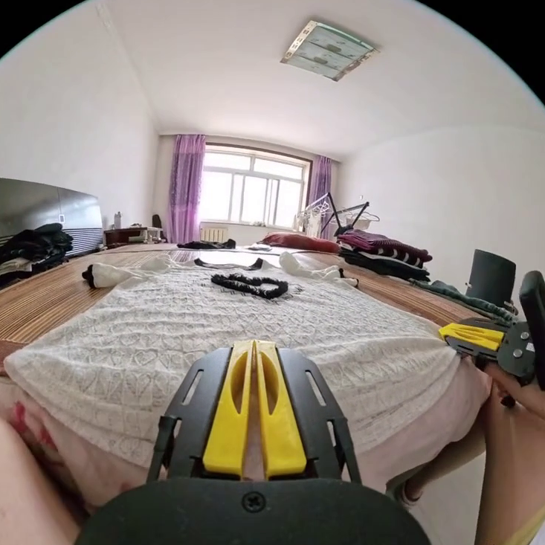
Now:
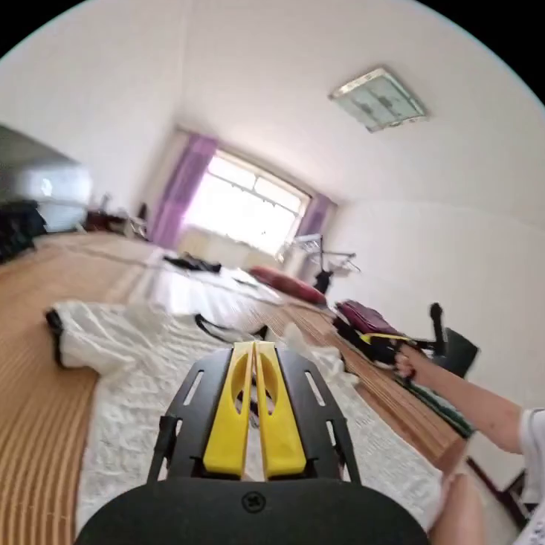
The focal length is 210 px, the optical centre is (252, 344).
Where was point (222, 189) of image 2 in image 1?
[224, 180]
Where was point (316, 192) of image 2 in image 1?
[313, 155]
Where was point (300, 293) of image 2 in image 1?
[314, 246]
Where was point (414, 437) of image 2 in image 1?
[432, 317]
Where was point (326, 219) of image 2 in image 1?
[331, 179]
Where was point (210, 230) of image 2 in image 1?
[223, 220]
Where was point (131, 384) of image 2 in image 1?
[133, 285]
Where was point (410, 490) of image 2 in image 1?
[423, 345]
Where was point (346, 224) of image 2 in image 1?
[353, 178]
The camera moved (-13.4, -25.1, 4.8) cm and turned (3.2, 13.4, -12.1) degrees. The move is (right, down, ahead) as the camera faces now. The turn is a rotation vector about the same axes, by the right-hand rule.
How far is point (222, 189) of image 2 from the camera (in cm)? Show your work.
Same point in image 1: (224, 180)
Lens distortion: too large to triangulate
Estimated depth ≈ 403.1 cm
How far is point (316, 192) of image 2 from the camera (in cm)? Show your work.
Same point in image 1: (313, 155)
Lens distortion: too large to triangulate
Estimated depth ≈ 432.9 cm
